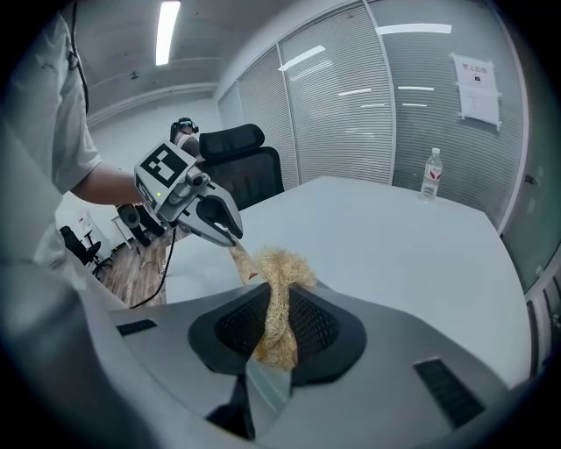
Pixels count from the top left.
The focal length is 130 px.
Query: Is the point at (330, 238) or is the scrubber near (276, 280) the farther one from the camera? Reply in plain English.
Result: The point at (330, 238) is the more distant one.
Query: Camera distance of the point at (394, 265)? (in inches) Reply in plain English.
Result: The camera is 8.0 in from the point at (394, 265).
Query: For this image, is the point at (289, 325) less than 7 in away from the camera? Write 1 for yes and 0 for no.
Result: 1
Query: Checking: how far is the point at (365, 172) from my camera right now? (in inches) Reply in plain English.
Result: I'd say 37.6 in.
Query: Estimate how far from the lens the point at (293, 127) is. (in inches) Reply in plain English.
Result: 47.7 in.
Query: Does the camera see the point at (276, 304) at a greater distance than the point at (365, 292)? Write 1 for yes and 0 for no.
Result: 0
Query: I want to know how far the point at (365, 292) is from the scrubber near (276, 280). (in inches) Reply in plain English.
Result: My estimate is 6.7 in.
